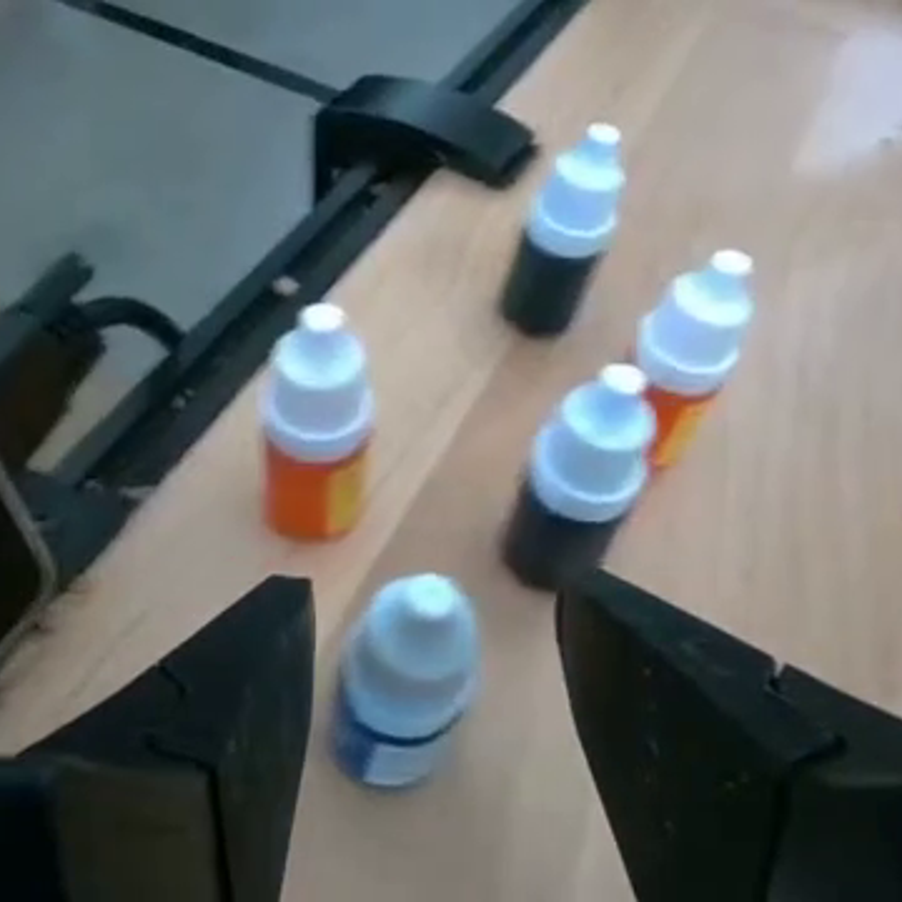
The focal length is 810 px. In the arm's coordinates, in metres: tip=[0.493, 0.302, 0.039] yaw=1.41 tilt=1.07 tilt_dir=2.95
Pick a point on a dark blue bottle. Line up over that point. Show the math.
Dark blue bottle: at (402, 682)
Going straight down, the gripper lands at: (439, 591)
Offset right in the picture ≈ -0.005 m
Offset up in the picture ≈ -0.012 m
Picture right, in the arm's axes = (cos(yaw), sin(yaw)) = (cos(1.41), sin(1.41)) = (0.160, 0.987)
Picture up, in the arm's axes = (-sin(yaw), cos(yaw)) = (-0.987, 0.160)
Move = offset right × picture right + offset up × picture up = -0.005 × (0.160, 0.987) + (-0.012) × (-0.987, 0.160) = (0.011, -0.007) m
Goal = tip + move = (0.493, 0.302) + (0.011, -0.007) = (0.504, 0.295) m
Length of the move = √(0.011² + (-0.007)²) = 0.013 m
Lined up already (within 0.02 m)? 0.013 < 0.02, so yes
